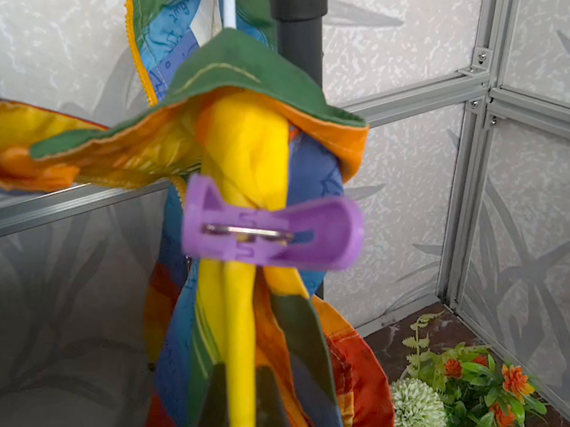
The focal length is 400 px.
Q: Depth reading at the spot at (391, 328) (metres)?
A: 0.739 meters.
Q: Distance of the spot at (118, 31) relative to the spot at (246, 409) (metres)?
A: 0.379 meters.
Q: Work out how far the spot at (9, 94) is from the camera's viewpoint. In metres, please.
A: 0.344 meters.
